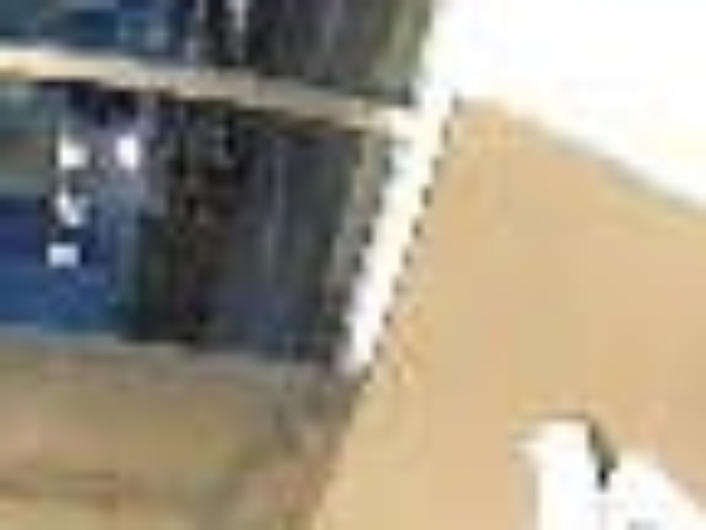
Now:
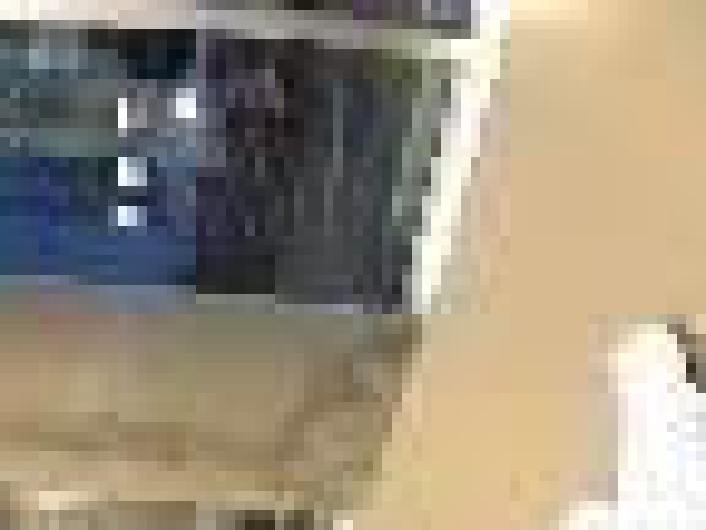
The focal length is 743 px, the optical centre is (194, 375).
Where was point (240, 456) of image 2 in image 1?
[171, 507]
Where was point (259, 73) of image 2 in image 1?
[205, 125]
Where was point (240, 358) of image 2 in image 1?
[176, 412]
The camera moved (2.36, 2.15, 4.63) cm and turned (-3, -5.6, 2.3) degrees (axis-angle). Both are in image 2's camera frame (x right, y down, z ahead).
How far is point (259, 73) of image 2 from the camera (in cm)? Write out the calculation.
Match in image 1: (205, 125)
Lens distortion: too large to triangulate
Estimated depth ≈ 227.5 cm
